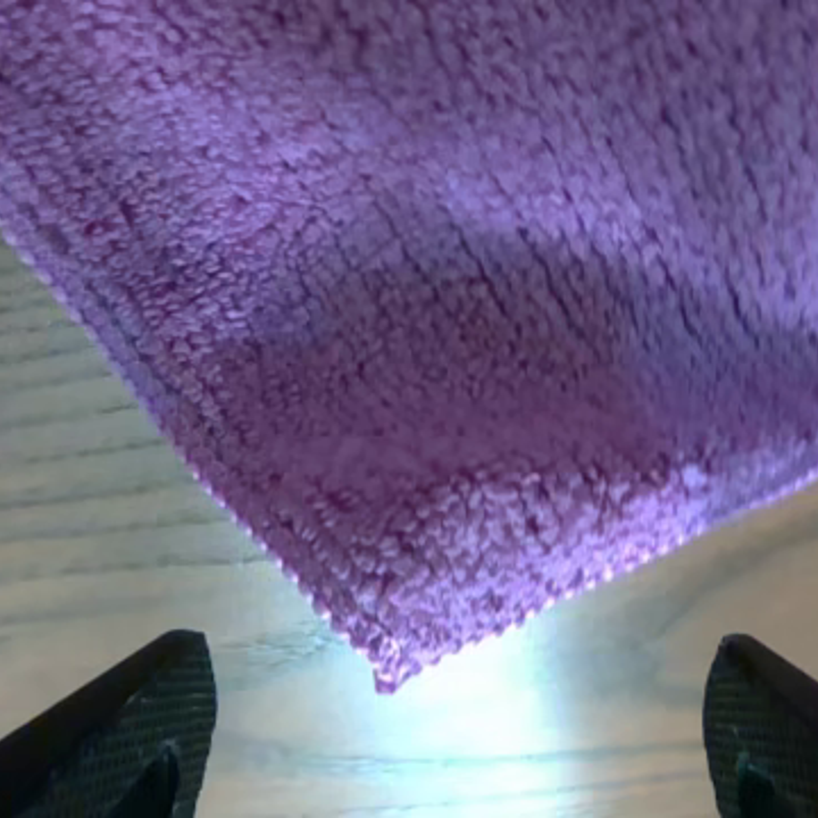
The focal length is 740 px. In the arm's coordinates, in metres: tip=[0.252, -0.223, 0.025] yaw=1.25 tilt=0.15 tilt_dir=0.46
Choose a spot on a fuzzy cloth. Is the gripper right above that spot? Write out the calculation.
Fuzzy cloth: pixel (516, 264)
Where the gripper would land: (427, 503)
Offset right in the picture ≈ 0.012 m
Offset up in the picture ≈ 0.044 m
Picture right, in the arm's axes = (cos(yaw), sin(yaw)) = (cos(1.25), sin(1.25)) = (0.315, 0.949)
Picture up, in the arm's axes = (-sin(yaw), cos(yaw)) = (-0.949, 0.315)
Move = offset right * picture right + offset up * picture up = 0.012 * (0.315, 0.949) + 0.044 * (-0.949, 0.315) = (-0.038, 0.025) m
New position = tip + move = (0.252, -0.223) + (-0.038, 0.025) = (0.214, -0.198) m
Distance to move = sqrt((-0.038)^2 + 0.025^2) = 0.045 m
Lined up (within 0.02 m)? 0.045 >= 0.02, so no
